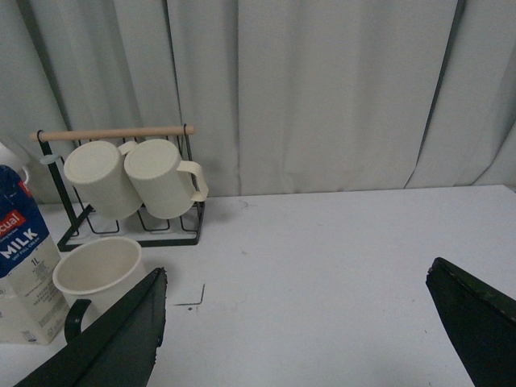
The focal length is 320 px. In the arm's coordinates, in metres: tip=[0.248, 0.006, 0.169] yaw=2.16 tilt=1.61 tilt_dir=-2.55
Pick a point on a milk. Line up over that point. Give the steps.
Milk: at (24, 267)
Going straight down, the gripper lands: below the image
Gap right in the image ≈ -0.260 m
Gap up in the image ≈ 0.183 m
Image right, in the arm's axes = (cos(yaw), sin(yaw)) = (cos(2.16), sin(2.16)) = (-0.556, 0.831)
Image up, in the arm's axes = (-sin(yaw), cos(yaw)) = (-0.831, -0.556)
Move = gap right × image right + gap up × image up = -0.260 × (-0.556, 0.831) + 0.183 × (-0.831, -0.556) = (-0.008, -0.318) m
Target = tip + move = (0.248, 0.006) + (-0.008, -0.318) = (0.240, -0.312) m
Distance to move = √((-0.008)² + (-0.318)²) = 0.318 m
Lined up before moving (within 0.02 m)? 0.318 ≥ 0.02, so no
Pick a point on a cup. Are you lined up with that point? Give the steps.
Cup: at (101, 276)
Going straight down, the gripper lands: below the image
Gap right in the image ≈ -0.220 m
Gap up in the image ≈ 0.241 m
Image right, in the arm's axes = (cos(yaw), sin(yaw)) = (cos(2.16), sin(2.16)) = (-0.556, 0.831)
Image up, in the arm's axes = (-sin(yaw), cos(yaw)) = (-0.831, -0.556)
Move = gap right × image right + gap up × image up = -0.220 × (-0.556, 0.831) + 0.241 × (-0.831, -0.556) = (-0.078, -0.317) m
Target = tip + move = (0.248, 0.006) + (-0.078, -0.317) = (0.170, -0.311) m
Distance to move = √((-0.078)² + (-0.317)²) = 0.326 m
Lined up (within 0.02 m)? 0.326 ≥ 0.02, so no
